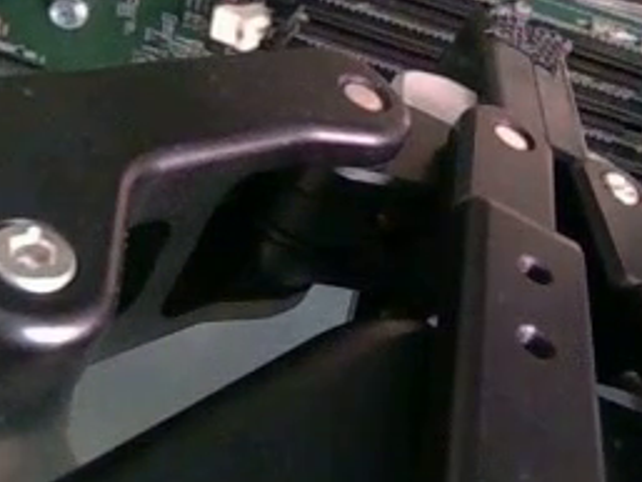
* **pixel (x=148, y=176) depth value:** 89 millimetres.
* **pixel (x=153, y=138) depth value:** 92 millimetres.
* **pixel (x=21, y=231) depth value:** 77 millimetres.
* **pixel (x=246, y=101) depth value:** 103 millimetres.
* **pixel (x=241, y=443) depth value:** 74 millimetres.
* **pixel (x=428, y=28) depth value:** 186 millimetres.
